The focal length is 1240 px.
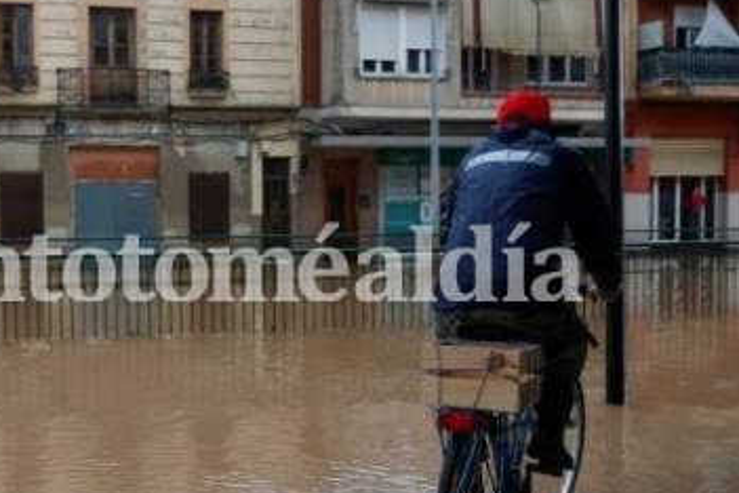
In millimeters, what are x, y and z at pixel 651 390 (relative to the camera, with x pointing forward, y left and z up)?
(9124, -1986, -1027)

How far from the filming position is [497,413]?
423 centimetres

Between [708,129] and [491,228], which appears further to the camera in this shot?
[708,129]

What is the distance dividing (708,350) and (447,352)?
7.47 m

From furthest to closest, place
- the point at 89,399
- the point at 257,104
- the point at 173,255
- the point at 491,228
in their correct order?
the point at 257,104 → the point at 173,255 → the point at 89,399 → the point at 491,228

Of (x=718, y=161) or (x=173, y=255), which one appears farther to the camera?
(x=718, y=161)

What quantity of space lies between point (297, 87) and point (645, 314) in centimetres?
1488

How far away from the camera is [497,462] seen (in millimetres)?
4443

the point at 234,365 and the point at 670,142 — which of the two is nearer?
the point at 234,365

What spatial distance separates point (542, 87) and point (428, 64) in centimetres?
307

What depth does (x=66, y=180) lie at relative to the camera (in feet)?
83.1

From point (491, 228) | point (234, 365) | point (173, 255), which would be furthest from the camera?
point (173, 255)

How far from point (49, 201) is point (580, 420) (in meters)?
21.0

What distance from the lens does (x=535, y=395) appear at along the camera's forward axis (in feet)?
15.0

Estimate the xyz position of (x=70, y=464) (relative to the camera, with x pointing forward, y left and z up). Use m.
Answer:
(6.57, 1.61, -1.18)

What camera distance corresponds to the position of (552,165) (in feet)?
14.9

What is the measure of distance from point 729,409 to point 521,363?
4.75 metres

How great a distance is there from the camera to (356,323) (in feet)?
42.5

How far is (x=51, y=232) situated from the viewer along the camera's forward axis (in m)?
25.4

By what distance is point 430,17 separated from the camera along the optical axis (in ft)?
89.5

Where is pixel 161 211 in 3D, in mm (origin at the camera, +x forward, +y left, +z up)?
(26216, 4440, 743)

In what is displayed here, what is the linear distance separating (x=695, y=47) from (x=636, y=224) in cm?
428

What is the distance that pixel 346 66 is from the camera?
26.8 metres
